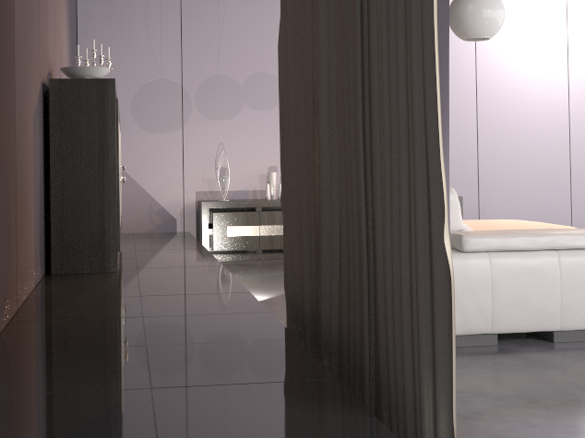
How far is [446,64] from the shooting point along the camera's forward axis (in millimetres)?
2273

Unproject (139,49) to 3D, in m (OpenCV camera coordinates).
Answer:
(-1.47, -1.63, 7.70)

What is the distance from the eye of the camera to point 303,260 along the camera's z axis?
10.8 ft

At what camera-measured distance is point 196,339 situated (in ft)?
8.99

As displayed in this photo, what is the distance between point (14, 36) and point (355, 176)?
5.34 feet

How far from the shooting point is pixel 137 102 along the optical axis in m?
7.73

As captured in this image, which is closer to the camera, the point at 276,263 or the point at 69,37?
the point at 69,37

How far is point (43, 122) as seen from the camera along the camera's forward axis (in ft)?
14.5

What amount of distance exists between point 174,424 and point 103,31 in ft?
21.0

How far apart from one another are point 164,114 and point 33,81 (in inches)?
152

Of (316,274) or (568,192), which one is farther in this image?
(568,192)

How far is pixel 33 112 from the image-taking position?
3933 mm

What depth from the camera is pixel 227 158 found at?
7.94m

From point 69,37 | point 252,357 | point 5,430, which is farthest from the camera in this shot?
point 69,37

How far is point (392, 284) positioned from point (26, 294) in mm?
2031

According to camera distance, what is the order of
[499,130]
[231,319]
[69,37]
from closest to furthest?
[231,319] < [69,37] < [499,130]

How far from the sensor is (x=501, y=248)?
3.99 m

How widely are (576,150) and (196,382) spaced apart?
23.9 feet

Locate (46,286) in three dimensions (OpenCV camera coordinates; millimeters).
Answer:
(-1207, 332, 3971)

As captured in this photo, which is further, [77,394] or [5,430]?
[77,394]

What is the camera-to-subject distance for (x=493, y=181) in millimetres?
8509

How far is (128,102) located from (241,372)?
19.0ft

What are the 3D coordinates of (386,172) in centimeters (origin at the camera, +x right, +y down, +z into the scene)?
(25, -12, 221)
